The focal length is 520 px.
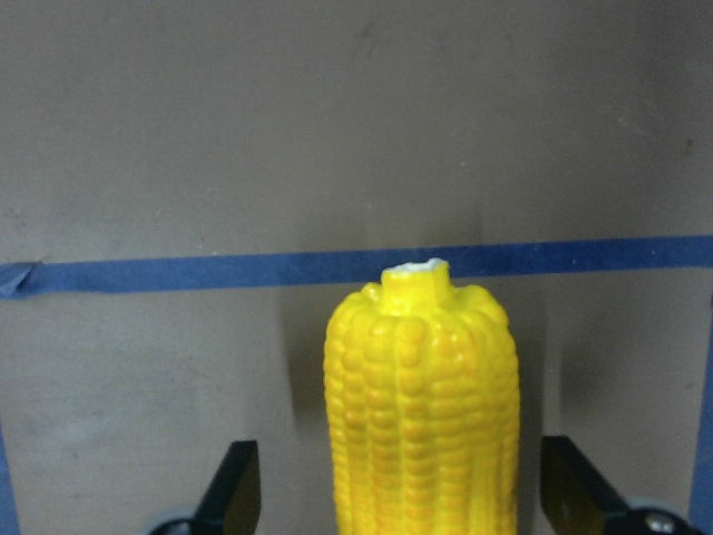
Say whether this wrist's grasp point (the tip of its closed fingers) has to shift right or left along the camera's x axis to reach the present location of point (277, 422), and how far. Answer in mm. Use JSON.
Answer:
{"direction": "left", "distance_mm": 38}

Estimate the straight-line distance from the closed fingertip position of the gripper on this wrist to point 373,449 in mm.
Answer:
39

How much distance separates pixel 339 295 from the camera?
0.159 m

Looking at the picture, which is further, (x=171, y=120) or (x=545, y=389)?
(x=545, y=389)

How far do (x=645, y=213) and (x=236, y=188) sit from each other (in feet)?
0.404

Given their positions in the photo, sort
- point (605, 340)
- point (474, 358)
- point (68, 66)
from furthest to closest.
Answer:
1. point (605, 340)
2. point (68, 66)
3. point (474, 358)

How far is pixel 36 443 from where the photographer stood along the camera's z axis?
0.164 metres

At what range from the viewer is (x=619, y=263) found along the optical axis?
160 millimetres

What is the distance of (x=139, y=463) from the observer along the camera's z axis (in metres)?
0.167

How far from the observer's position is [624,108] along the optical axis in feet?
0.493

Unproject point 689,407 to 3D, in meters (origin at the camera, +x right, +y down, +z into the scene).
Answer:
(0.111, 0.046, 0.172)

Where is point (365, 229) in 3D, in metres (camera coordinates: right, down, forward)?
(0.002, -0.012, 0.155)

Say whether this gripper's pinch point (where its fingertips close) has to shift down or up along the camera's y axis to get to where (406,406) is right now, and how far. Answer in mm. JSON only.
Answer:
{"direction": "up", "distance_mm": 26}

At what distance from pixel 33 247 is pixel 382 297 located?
0.104m

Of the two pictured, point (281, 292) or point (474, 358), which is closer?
point (474, 358)

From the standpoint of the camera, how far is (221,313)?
15.8 centimetres

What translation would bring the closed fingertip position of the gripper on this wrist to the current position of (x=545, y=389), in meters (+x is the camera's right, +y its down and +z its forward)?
(0.049, -0.019, 0.008)

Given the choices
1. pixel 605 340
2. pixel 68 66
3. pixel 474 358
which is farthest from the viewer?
pixel 605 340

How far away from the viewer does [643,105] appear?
15.0cm

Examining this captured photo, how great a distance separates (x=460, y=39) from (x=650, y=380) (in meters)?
0.124

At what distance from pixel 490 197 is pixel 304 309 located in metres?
0.065

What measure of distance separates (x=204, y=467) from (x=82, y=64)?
127mm

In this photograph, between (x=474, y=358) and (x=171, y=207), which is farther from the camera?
(x=171, y=207)

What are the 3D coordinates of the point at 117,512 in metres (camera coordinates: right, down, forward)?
(-0.080, 0.080, 0.171)

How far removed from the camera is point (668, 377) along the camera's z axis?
6.66 inches

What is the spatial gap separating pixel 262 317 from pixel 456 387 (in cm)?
6.6

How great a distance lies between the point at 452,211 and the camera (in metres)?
0.155
